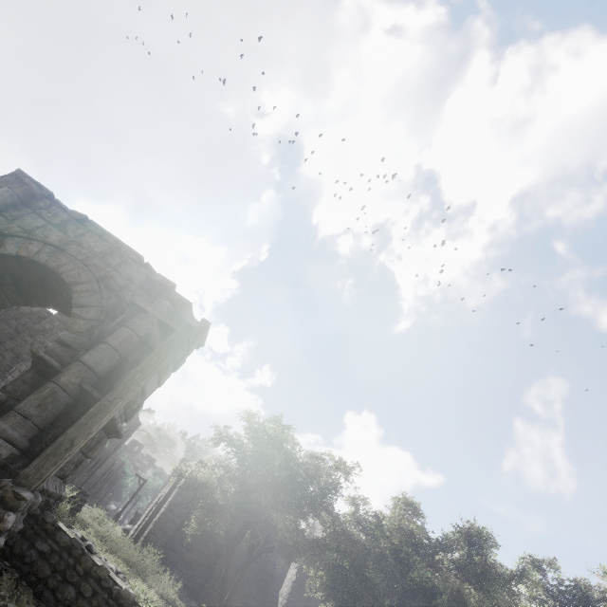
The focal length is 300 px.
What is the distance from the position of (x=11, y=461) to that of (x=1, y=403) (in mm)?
1271

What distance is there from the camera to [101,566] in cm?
562

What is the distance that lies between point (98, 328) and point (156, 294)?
176 centimetres

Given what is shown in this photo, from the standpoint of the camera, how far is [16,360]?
15.6 m

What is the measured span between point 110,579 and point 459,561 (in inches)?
505

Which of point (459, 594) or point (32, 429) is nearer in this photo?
point (32, 429)

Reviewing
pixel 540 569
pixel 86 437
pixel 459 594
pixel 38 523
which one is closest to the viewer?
pixel 86 437

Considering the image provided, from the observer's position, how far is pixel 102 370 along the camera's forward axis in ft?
23.8

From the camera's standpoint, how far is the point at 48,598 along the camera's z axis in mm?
5215

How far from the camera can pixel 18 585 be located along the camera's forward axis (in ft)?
16.6

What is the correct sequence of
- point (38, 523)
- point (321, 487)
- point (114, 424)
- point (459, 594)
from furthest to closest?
point (321, 487), point (459, 594), point (114, 424), point (38, 523)

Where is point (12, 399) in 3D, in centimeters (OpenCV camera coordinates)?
(-615, 204, 643)

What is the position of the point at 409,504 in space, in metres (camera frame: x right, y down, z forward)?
(4.56, 8.65, 13.09)

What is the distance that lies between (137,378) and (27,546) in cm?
353

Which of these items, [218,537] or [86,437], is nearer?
[86,437]

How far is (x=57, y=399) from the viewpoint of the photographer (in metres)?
6.47

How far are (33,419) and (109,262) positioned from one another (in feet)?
15.2

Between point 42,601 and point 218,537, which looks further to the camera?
point 218,537

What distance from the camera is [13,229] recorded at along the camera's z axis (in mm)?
8445

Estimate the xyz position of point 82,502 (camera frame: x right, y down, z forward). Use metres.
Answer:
(-9.18, 8.27, 12.63)

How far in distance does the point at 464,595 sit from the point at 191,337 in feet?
37.5

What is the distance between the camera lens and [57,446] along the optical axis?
4.74 meters

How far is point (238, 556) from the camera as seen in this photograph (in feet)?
64.7
